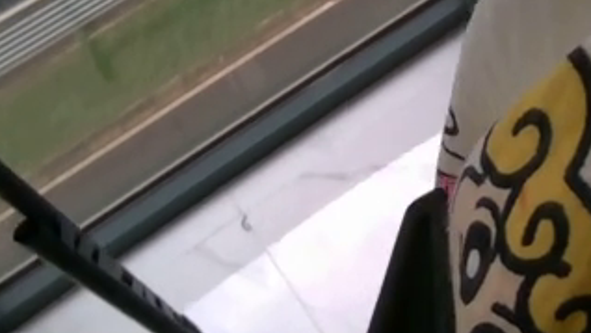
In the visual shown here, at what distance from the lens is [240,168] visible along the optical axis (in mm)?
1491

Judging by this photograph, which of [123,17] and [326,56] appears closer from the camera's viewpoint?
[123,17]

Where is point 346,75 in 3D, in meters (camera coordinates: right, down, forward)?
(0.128, -0.224, 1.515)

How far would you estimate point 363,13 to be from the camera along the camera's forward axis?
1.526 meters

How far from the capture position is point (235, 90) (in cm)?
148.0

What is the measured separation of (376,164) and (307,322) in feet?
1.323

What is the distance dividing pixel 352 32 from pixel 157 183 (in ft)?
1.955

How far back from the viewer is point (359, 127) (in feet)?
4.840

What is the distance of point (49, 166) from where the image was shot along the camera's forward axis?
1.377 meters

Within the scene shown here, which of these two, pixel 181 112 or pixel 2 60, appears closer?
pixel 2 60

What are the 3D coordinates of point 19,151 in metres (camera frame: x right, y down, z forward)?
(-0.548, -0.026, 1.335)

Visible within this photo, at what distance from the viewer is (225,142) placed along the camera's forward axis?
4.928 feet

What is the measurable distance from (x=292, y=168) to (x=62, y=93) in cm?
49.7

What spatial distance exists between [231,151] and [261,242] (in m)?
0.245

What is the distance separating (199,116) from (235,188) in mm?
185

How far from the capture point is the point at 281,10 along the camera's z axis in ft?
4.688

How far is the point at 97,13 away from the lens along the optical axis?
1.267m

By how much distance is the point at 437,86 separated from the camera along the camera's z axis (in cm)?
147.6

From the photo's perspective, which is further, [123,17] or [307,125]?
[307,125]

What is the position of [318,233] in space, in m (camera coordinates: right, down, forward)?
(0.051, 0.145, 1.327)

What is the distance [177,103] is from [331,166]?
370 mm
